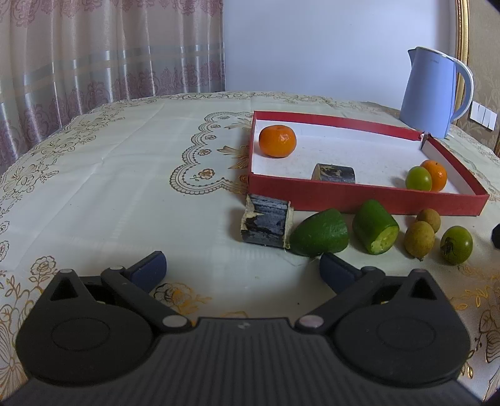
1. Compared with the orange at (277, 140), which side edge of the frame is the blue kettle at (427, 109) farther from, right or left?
left
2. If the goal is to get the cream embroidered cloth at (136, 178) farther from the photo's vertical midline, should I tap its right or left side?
right
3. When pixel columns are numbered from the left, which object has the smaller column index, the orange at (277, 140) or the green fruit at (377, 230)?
the orange
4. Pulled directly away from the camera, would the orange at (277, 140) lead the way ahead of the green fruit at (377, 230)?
yes
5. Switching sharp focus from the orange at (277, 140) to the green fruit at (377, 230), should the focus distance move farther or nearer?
nearer
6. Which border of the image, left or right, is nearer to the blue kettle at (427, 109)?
right
